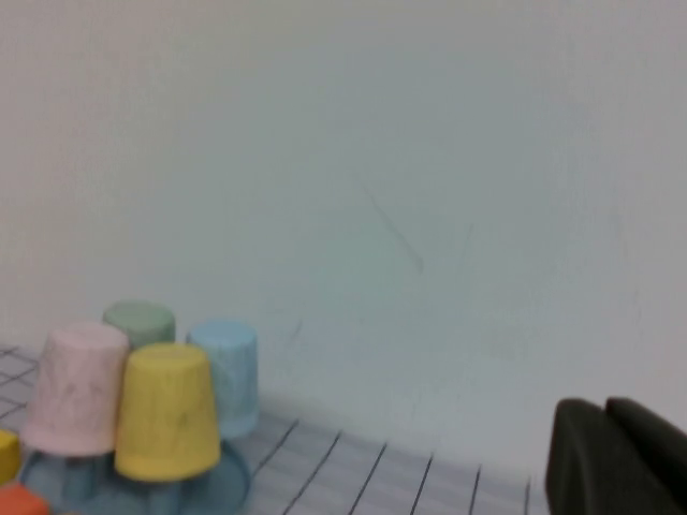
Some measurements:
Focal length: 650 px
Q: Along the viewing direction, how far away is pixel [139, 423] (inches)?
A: 16.2
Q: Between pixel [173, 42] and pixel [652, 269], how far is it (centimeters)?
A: 43.2
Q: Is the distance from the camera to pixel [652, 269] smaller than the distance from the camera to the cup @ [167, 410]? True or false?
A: false
